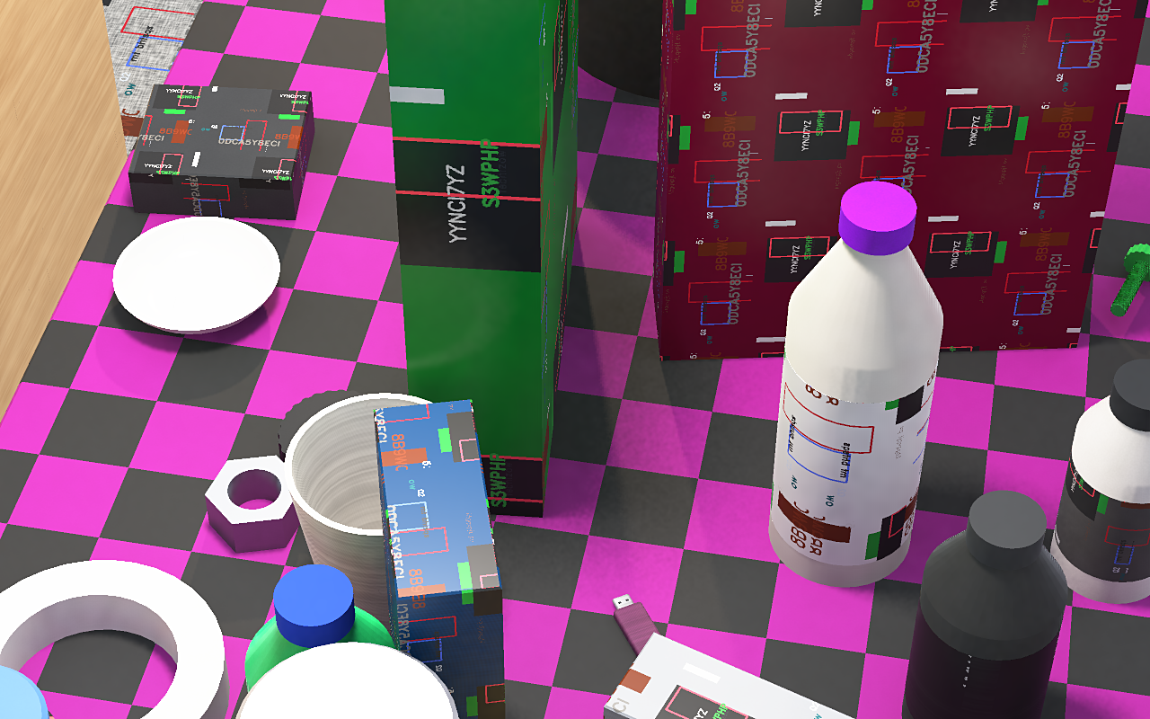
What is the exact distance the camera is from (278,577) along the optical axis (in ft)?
3.668

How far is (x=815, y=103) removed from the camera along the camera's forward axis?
43.43 inches

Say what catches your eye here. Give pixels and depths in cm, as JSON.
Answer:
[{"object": "nut", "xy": [243, 489], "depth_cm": 114.3}, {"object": "box", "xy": [442, 551], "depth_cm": 90.3}]

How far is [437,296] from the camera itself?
1.048m

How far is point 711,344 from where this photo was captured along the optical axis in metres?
1.207

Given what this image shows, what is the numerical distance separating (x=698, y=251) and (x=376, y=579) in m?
0.229

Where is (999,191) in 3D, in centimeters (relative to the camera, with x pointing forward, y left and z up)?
(114.5, -19.4, 7.6)

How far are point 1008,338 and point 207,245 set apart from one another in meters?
0.400

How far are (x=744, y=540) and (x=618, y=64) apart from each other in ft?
1.068

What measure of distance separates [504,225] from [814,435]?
160 millimetres

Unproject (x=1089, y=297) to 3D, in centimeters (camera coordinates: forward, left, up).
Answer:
(124.6, -25.6, 3.1)

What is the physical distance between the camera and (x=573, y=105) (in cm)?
119.6

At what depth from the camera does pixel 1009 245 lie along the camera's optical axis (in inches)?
46.06

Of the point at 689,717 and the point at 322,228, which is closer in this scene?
the point at 689,717

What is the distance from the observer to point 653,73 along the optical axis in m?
1.341

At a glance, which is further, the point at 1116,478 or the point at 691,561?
the point at 691,561

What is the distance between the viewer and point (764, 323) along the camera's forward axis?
3.933 ft

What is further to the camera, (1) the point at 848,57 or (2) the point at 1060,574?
(1) the point at 848,57
